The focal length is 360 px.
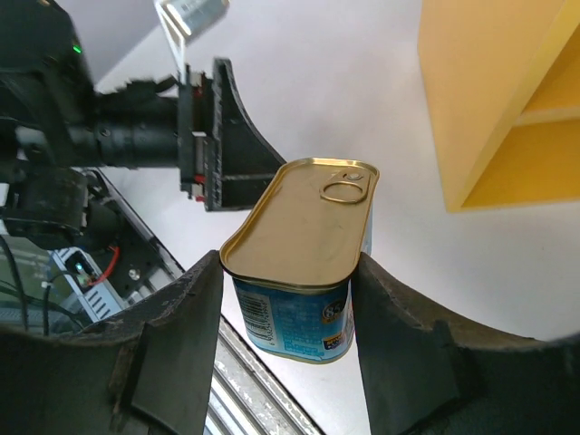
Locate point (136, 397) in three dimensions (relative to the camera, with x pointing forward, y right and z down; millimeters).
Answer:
(62, -28, 32)

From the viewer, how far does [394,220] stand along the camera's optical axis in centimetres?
41.1

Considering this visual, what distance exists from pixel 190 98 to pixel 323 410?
0.325m

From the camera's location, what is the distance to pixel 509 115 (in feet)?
0.722

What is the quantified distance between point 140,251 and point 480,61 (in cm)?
42.4

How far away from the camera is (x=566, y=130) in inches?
15.40

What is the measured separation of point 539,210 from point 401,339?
15.26 inches

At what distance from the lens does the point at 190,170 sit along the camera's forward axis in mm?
258

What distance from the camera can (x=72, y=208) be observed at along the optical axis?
373 mm

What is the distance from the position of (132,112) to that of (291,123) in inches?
10.38

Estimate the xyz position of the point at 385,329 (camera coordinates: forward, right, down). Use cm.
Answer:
(9.1, 2.4, 2.9)

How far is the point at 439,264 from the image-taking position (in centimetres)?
38.5

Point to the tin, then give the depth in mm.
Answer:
[304,245], 139 mm

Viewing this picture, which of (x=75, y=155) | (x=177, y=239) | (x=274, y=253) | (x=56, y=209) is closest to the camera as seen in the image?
(x=274, y=253)

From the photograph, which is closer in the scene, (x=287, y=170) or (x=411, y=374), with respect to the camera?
(x=411, y=374)

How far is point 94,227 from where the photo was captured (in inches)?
16.75

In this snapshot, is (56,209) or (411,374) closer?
(411,374)

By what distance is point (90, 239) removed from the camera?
1.406 feet
